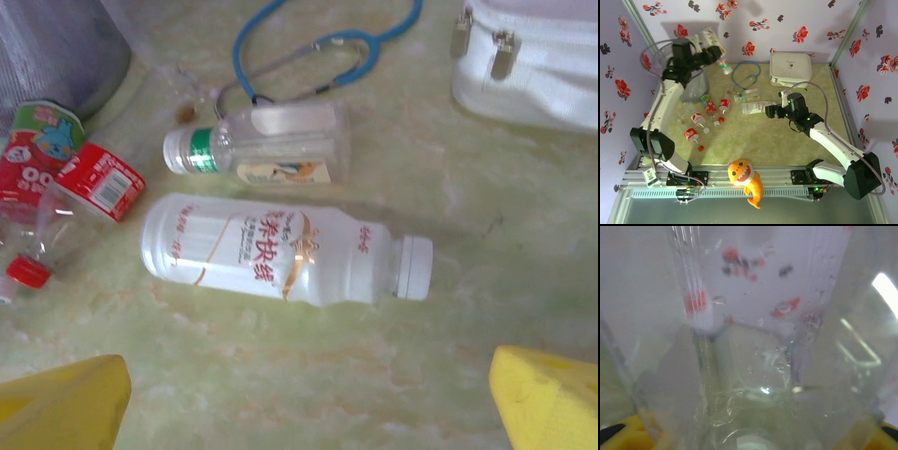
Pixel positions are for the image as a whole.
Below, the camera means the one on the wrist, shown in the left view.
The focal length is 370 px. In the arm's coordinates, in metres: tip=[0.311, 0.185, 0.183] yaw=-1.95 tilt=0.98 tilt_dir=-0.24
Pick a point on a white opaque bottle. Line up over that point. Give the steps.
White opaque bottle: at (272, 248)
Spot straight below the gripper: (364, 410)
Offset right in the image ≈ -0.041 m
Offset up in the image ≈ 0.088 m
Image right, in the arm's axes = (cos(yaw), sin(yaw)) = (cos(-1.95), sin(-1.95)) = (-0.370, -0.929)
Image up, in the arm's axes = (-sin(yaw), cos(yaw)) = (0.929, -0.370)
Move = offset right × image right + offset up × image up = -0.041 × (-0.370, -0.929) + 0.088 × (0.929, -0.370) = (0.097, 0.006) m
New position = tip + move = (0.311, 0.185) + (0.097, 0.006) = (0.408, 0.191) m
Distance to move = √(0.097² + 0.006²) = 0.097 m
Lined up before moving (within 0.02 m)? 0.097 ≥ 0.02, so no
